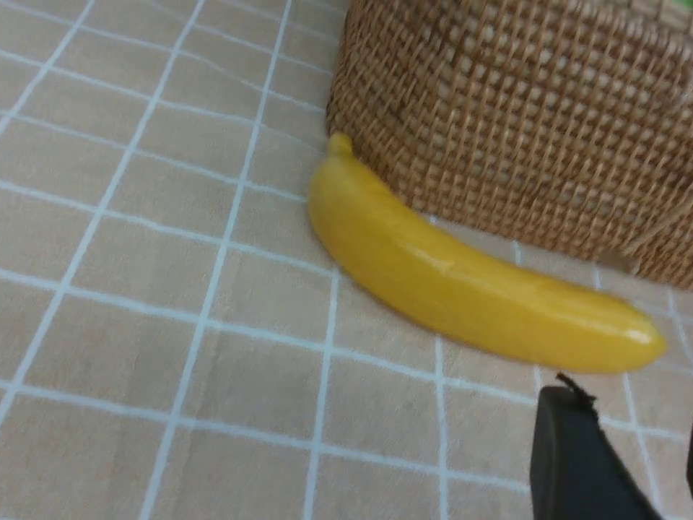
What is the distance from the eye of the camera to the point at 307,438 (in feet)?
0.760

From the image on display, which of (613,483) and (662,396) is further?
(662,396)

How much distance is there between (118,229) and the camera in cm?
26.7

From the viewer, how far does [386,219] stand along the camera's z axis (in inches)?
10.26

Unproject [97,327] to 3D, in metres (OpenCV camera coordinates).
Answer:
(-0.086, 0.024, 0.234)

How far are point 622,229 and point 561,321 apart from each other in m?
0.081

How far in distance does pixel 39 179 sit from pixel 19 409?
0.104m

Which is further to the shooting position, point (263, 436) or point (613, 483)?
point (263, 436)

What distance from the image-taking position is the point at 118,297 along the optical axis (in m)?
0.245

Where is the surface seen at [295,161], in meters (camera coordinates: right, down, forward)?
(-0.026, -0.050, 0.336)

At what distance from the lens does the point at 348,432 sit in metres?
0.239

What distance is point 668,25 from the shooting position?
257 millimetres

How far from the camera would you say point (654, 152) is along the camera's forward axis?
284 mm

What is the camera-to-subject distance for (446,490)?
237 mm

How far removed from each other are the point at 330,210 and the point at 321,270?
32mm

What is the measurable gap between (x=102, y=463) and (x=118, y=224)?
10.3 cm

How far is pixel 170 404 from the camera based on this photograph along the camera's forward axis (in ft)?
0.730

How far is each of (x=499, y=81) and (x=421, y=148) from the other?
0.152 ft

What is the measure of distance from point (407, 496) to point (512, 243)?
0.146 meters

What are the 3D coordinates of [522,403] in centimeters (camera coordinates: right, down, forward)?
(7.7, 6.2, 27.9)

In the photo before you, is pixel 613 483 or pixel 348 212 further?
pixel 348 212
